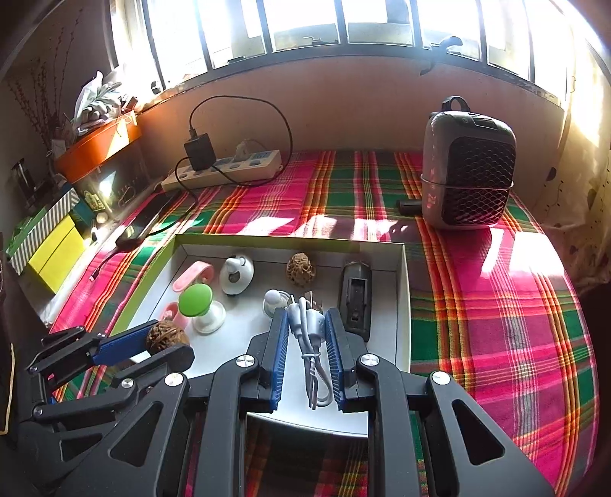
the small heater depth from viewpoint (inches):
6.3
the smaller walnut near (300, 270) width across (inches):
1.0
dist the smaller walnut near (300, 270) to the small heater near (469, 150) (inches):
7.6
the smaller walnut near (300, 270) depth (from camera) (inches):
7.4
